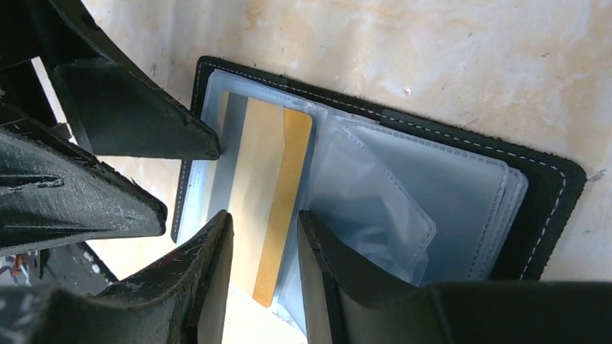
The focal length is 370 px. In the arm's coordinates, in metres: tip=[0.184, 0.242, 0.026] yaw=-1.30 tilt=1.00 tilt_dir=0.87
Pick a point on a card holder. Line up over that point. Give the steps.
Card holder: pixel (538, 189)
Where the gripper would land: (280, 213)
Offset right in the picture ≈ 0.088 m
Offset up in the picture ≈ 0.020 m
Picture right, in the arm's axes = (cos(yaw), sin(yaw)) = (cos(-1.30), sin(-1.30)) = (0.267, -0.964)
Picture up, in the arm's axes = (-sin(yaw), cos(yaw)) = (0.964, 0.267)
Move = offset right × picture right + offset up × picture up = 0.088 × (0.267, -0.964) + 0.020 × (0.964, 0.267) = (0.043, -0.079) m
New position = tip + move = (0.184, 0.242) + (0.043, -0.079) = (0.227, 0.163) m
Length of the move = √(0.043² + (-0.079)²) = 0.090 m
Lined up already (within 0.02 m)? 0.090 ≥ 0.02, so no
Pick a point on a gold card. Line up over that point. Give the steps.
Gold card: pixel (269, 155)
Where the gripper would land: (280, 213)
Offset right in the picture ≈ -0.006 m
Offset up in the picture ≈ 0.024 m
Picture right, in the arm's axes = (cos(yaw), sin(yaw)) = (cos(-1.30), sin(-1.30)) = (0.267, -0.964)
Picture up, in the arm's axes = (-sin(yaw), cos(yaw)) = (0.964, 0.267)
Move = offset right × picture right + offset up × picture up = -0.006 × (0.267, -0.964) + 0.024 × (0.964, 0.267) = (0.022, 0.012) m
New position = tip + move = (0.184, 0.242) + (0.022, 0.012) = (0.206, 0.254) m
Length of the move = √(0.022² + 0.012²) = 0.025 m
Lined up already (within 0.02 m)? 0.025 ≥ 0.02, so no
